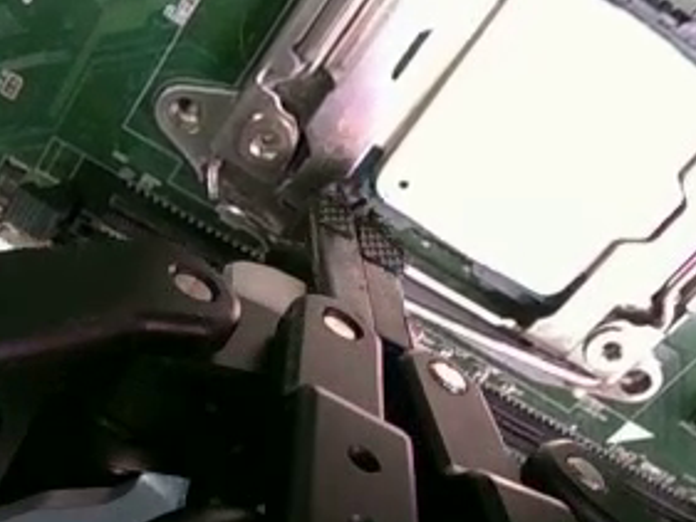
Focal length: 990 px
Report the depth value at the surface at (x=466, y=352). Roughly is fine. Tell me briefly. The surface at (x=466, y=352) is at a depth of 18 centimetres.
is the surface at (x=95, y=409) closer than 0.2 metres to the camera Yes.
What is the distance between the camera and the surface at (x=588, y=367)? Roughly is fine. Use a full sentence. The estimated depth of the surface at (x=588, y=367) from the camera is 17 centimetres.
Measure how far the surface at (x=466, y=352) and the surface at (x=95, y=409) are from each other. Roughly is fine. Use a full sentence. The direct distance between the surface at (x=466, y=352) and the surface at (x=95, y=409) works out to 9 centimetres.
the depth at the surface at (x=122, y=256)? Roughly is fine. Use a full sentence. The range from the camera to the surface at (x=122, y=256) is 11 centimetres.
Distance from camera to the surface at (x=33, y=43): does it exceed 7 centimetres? Yes.
